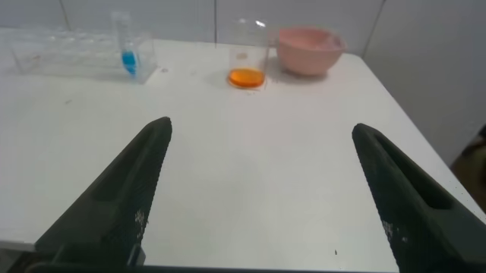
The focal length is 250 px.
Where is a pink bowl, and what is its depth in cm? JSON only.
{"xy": [316, 40], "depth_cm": 56.5}
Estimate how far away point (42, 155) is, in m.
0.310
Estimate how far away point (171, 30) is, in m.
0.651
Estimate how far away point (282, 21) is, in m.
0.620
